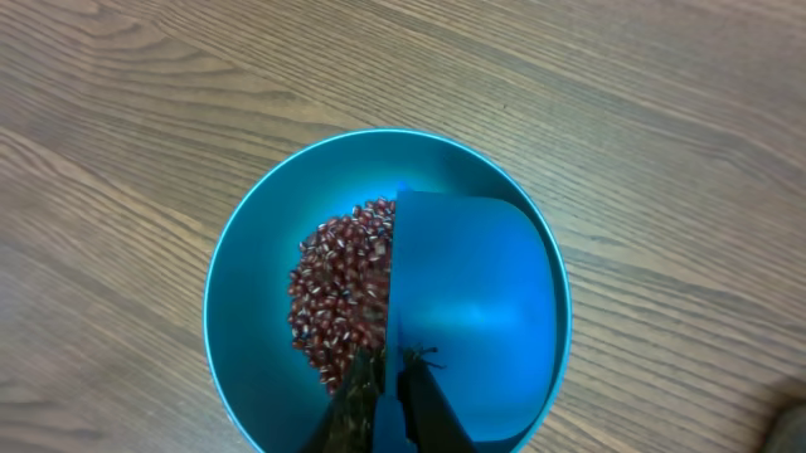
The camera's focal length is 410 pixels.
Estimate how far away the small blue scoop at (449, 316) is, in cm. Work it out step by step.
Actual size ≈ 4.4 cm
Endpoints: (389, 312), (555, 324)
Size in the image = sqrt((555 - 389)^2 + (324 - 312)^2) = 166 px
Depth = focal length * actual size / size in the image = 410 * 4.4 / 166 = 10.9 cm
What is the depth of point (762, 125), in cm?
27.8
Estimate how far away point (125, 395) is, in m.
0.29
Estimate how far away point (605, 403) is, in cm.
26.7
